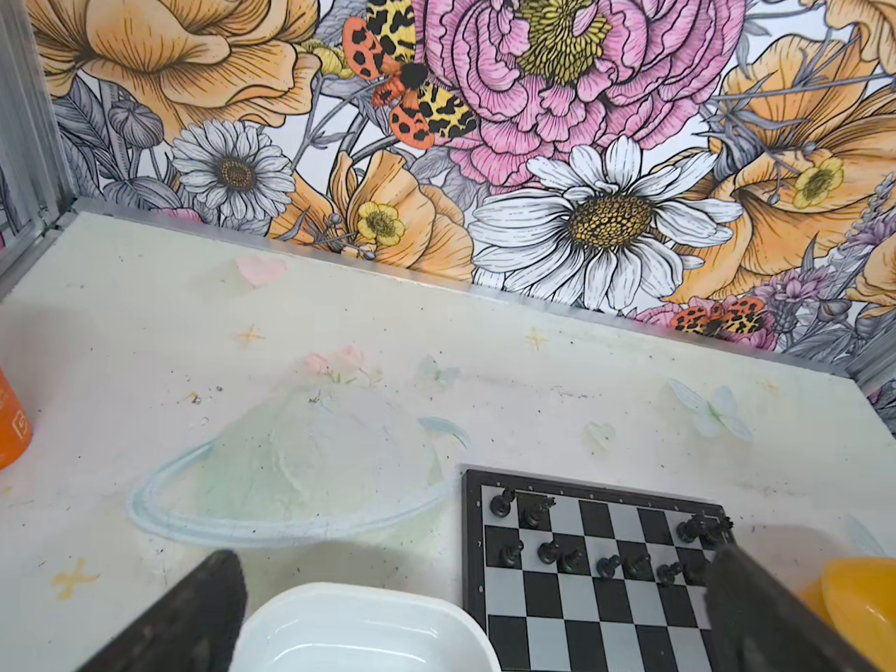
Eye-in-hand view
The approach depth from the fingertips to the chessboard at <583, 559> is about 0.22 metres.
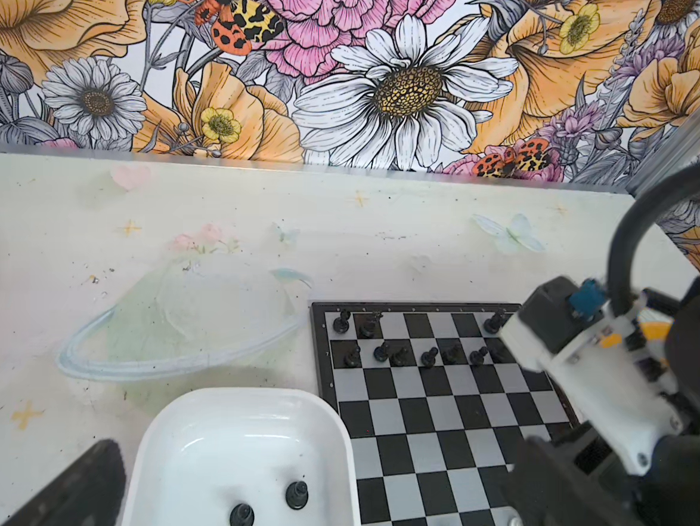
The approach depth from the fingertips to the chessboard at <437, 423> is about 0.22 metres.
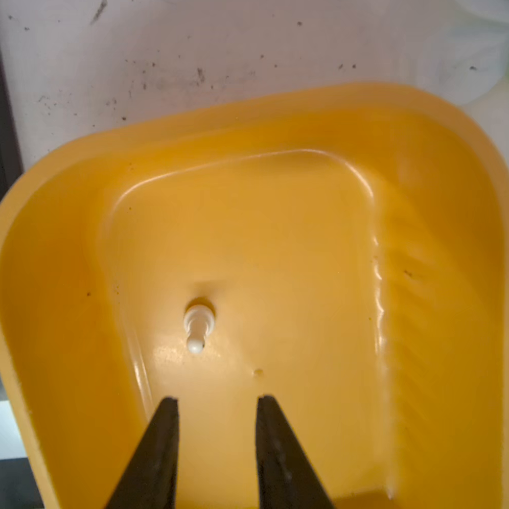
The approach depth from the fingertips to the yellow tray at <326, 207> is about 0.08 metres.
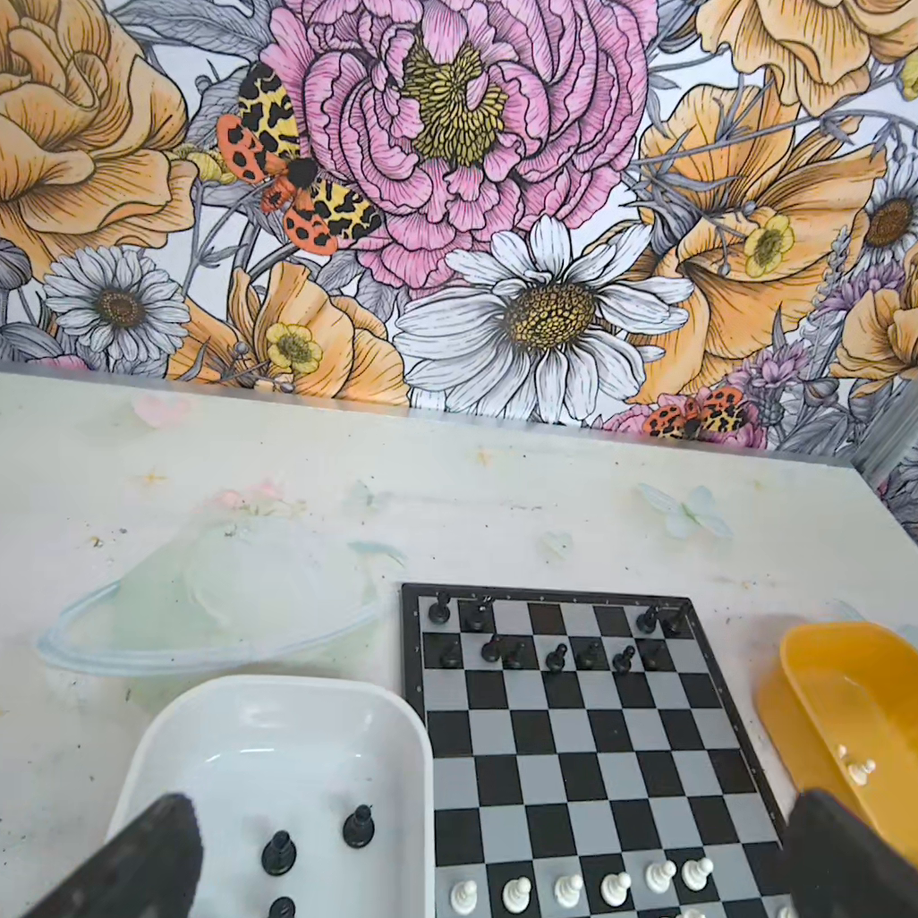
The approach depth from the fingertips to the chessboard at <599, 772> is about 0.24 metres.
